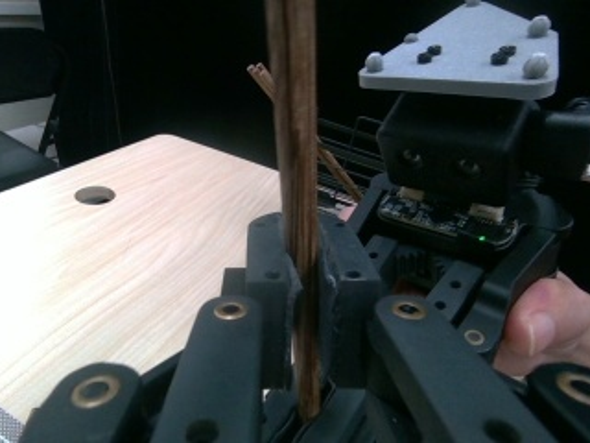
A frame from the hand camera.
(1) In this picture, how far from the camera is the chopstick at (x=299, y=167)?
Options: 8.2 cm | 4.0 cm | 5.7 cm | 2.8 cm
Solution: 8.2 cm
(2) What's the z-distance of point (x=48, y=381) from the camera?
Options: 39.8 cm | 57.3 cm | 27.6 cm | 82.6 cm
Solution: 27.6 cm
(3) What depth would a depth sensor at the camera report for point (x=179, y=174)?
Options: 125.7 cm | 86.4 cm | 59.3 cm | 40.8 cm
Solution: 59.3 cm
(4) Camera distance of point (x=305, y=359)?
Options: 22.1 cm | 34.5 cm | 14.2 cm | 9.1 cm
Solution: 9.1 cm
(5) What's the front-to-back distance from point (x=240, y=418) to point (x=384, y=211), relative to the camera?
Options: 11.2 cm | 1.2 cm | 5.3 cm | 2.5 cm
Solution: 11.2 cm
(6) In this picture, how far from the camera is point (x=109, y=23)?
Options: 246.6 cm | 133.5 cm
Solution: 133.5 cm
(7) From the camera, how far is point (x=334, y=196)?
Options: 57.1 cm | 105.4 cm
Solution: 57.1 cm
